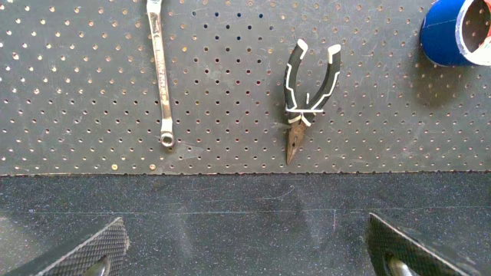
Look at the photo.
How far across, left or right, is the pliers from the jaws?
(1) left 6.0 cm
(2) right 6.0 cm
2
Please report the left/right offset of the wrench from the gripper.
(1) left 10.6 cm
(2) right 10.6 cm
1
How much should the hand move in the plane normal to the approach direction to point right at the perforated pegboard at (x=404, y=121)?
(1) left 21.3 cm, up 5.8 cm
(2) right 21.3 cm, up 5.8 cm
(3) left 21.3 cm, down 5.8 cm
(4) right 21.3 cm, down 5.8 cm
4
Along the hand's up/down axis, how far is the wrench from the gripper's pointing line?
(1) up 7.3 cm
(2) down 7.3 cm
1
